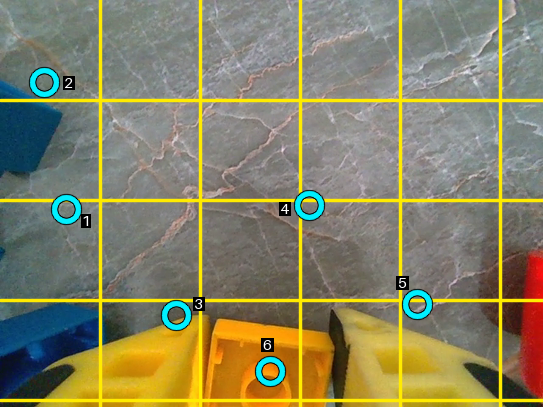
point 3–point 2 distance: 3.0 inches.
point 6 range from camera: 3.3 inches.
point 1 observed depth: 3.8 inches.
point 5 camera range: 3.9 inches.
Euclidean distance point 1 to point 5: 4.2 inches.
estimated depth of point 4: 3.8 inches.
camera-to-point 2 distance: 3.7 inches.
